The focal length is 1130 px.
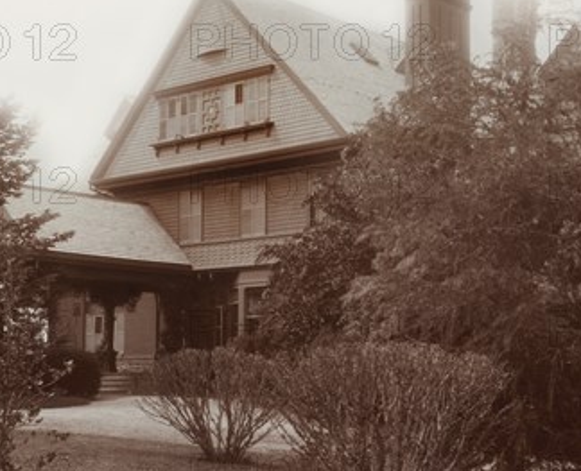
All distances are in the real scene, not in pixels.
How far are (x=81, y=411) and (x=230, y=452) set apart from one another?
8321 millimetres

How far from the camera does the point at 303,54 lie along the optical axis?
1237 inches

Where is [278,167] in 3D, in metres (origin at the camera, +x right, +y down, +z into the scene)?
(-0.32, -1.89, 31.30)

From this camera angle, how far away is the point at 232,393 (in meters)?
13.7

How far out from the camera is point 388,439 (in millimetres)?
8849

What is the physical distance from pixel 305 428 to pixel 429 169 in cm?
459

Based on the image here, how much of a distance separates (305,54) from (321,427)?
23.4 m

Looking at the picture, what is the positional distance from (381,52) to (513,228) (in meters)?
24.8

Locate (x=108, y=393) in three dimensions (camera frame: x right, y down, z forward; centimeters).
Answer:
(-434, 376, 2763)

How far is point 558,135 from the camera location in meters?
12.5

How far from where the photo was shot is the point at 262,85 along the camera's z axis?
1247 inches

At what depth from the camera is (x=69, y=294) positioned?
30473 mm

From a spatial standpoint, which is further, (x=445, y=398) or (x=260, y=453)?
(x=260, y=453)

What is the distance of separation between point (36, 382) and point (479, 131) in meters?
5.55

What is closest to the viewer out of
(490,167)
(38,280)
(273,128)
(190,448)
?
(490,167)

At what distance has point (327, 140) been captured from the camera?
29158 mm

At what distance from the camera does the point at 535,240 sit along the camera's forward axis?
486 inches

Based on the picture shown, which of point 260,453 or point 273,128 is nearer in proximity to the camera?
point 260,453

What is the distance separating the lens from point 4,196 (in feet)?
80.0

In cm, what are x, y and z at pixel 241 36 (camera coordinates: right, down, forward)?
(-140, -564, 3189)

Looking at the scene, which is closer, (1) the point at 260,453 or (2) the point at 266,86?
(1) the point at 260,453

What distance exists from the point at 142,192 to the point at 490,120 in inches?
928

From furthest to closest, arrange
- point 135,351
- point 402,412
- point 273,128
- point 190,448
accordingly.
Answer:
point 135,351 → point 273,128 → point 190,448 → point 402,412
